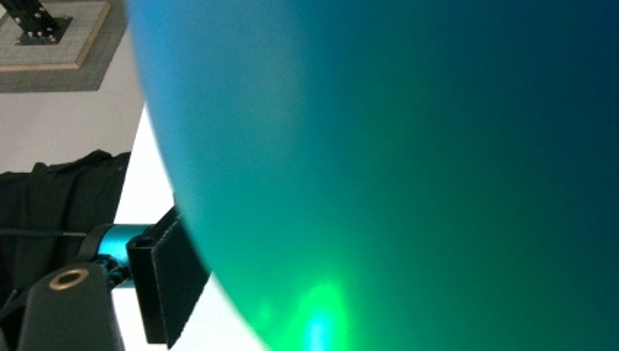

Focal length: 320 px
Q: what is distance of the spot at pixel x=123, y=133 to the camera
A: 104.3 centimetres
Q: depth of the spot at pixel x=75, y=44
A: 123.6 centimetres
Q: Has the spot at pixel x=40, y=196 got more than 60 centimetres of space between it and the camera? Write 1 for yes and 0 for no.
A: 0
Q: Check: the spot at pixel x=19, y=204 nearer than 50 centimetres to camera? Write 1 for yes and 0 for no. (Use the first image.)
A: 1
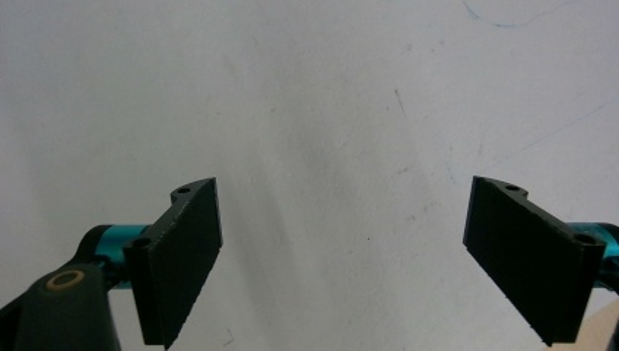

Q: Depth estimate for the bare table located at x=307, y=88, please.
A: 17.0 centimetres
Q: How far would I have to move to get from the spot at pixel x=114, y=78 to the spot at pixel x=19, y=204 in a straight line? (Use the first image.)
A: 105.4 centimetres
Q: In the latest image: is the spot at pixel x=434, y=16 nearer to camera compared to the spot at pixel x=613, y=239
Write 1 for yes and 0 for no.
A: 0
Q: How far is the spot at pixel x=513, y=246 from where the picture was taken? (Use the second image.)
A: 8.1 centimetres
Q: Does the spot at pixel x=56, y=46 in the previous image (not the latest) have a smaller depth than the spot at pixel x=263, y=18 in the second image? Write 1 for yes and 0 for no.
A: 0
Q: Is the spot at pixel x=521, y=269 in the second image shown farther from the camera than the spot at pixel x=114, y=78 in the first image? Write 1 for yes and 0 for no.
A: 0
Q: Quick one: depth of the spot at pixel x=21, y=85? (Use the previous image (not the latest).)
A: 117.4 centimetres
